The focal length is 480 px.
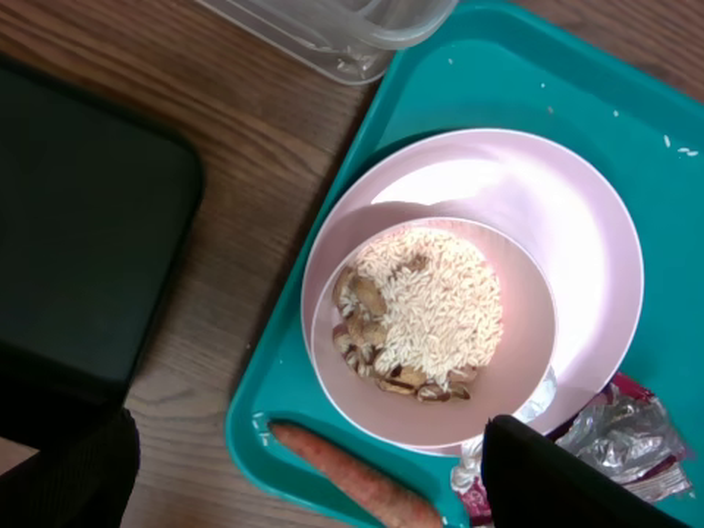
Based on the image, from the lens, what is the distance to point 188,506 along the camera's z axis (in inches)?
12.00

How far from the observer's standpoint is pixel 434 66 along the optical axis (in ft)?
0.832

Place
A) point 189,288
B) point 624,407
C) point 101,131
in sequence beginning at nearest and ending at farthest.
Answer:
1. point 101,131
2. point 189,288
3. point 624,407

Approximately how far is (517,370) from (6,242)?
28.8cm

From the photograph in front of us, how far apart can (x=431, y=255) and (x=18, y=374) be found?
0.831 ft

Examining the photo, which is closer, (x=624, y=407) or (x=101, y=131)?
(x=101, y=131)

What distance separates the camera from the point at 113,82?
24.1 cm

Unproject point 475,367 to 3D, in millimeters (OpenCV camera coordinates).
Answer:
(70, 59, 277)

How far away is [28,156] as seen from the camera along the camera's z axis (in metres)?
0.241

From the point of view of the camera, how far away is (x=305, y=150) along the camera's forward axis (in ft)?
0.854

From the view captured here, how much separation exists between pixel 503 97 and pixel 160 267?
210 millimetres

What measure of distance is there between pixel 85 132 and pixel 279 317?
0.143 meters

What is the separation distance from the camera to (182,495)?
30.2 cm

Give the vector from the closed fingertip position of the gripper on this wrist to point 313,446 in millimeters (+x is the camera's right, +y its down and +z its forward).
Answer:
(-15, 76, 191)

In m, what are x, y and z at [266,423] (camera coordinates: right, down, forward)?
(-0.054, 0.099, 0.292)

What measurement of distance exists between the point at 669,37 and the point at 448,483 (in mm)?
289

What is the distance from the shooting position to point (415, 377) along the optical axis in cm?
25.6

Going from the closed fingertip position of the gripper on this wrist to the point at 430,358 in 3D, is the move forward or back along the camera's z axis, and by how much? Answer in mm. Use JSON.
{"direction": "forward", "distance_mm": 163}

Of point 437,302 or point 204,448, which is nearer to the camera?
point 437,302

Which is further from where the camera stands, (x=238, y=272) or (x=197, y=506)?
(x=197, y=506)

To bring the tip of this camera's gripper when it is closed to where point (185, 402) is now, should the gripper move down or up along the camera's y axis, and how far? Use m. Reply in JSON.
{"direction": "down", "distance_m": 0.052}

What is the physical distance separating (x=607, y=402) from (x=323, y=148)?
21.5 cm

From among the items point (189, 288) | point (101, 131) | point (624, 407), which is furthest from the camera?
point (624, 407)

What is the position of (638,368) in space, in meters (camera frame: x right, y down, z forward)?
(0.177, 0.065, 0.308)

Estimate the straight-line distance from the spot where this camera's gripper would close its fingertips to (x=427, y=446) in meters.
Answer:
0.171

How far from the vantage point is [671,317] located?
0.302 m

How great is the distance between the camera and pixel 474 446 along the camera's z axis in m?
0.263
